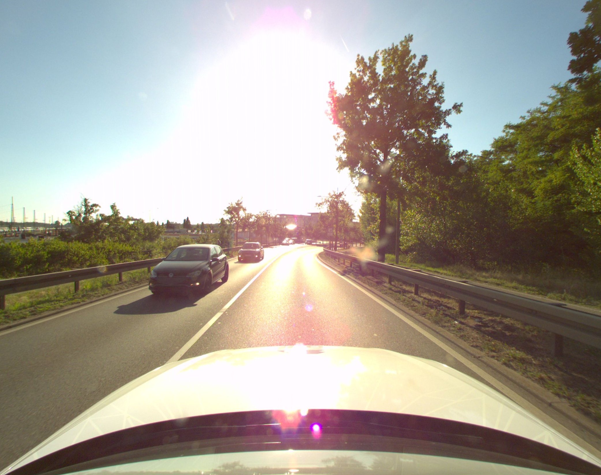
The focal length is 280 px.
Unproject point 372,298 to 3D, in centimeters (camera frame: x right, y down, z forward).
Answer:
(186, 157, 730)

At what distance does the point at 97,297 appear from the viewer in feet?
24.6

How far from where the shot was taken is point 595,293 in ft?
26.6

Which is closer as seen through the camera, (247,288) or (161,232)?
(247,288)

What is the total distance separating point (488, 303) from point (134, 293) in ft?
29.3

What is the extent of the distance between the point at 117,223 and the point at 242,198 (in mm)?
18595

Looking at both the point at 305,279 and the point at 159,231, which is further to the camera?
the point at 159,231

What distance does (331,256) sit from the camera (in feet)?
77.4

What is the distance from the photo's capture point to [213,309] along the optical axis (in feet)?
20.7

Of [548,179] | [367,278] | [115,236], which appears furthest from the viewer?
[115,236]

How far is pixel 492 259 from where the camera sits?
1384cm

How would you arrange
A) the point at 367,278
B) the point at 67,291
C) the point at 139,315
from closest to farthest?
1. the point at 139,315
2. the point at 67,291
3. the point at 367,278

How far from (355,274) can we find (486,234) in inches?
327

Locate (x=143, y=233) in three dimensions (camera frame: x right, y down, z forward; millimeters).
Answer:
(-13447, -373, 23788)

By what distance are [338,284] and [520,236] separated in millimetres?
10800

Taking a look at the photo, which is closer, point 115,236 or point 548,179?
point 548,179

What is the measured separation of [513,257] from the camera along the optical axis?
1397 centimetres

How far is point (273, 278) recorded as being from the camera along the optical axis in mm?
11439

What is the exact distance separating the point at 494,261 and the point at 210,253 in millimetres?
13630

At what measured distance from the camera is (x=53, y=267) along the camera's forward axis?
37.5 feet

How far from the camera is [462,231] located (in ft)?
53.9

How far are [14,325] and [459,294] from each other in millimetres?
8156

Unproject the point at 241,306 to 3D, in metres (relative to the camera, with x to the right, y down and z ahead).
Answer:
(-1.41, 1.62, 6.69)
